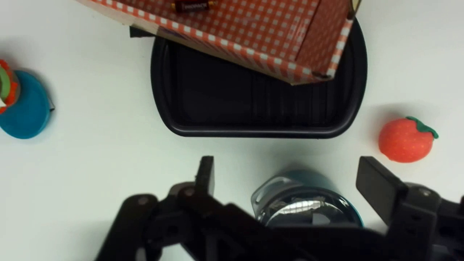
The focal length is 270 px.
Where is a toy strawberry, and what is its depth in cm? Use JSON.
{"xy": [406, 139], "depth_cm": 29.3}
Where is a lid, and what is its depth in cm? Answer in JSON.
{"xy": [297, 210], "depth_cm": 26.9}
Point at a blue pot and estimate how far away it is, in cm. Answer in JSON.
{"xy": [308, 177], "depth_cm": 31.7}
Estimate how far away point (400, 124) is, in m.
0.299
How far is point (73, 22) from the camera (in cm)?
37.0
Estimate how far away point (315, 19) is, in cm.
26.7
